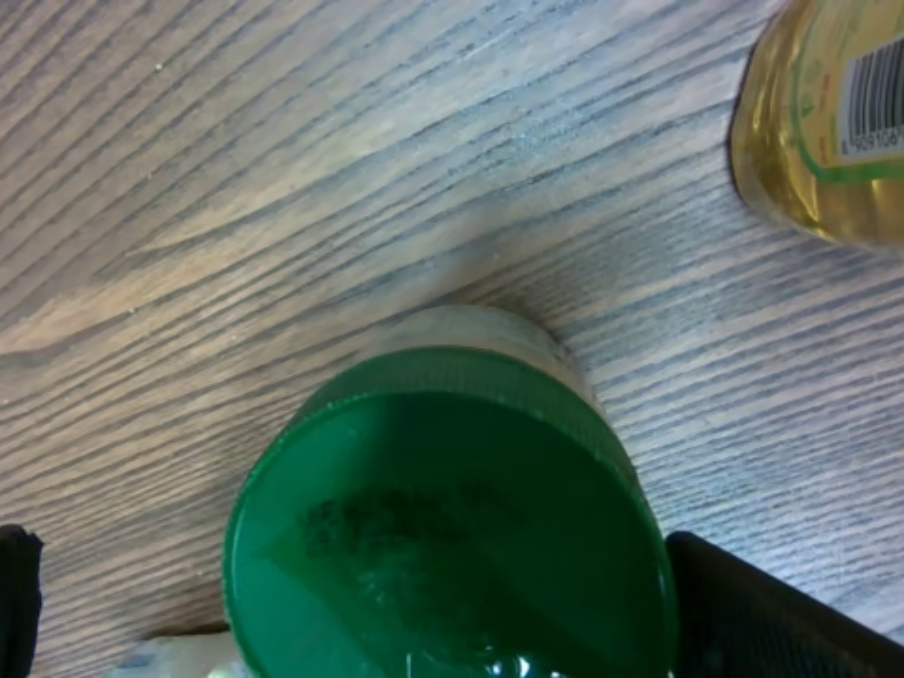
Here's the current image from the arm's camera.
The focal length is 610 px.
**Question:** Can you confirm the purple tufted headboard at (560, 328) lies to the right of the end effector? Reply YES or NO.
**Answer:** not in the image

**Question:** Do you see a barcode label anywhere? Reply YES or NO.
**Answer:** YES

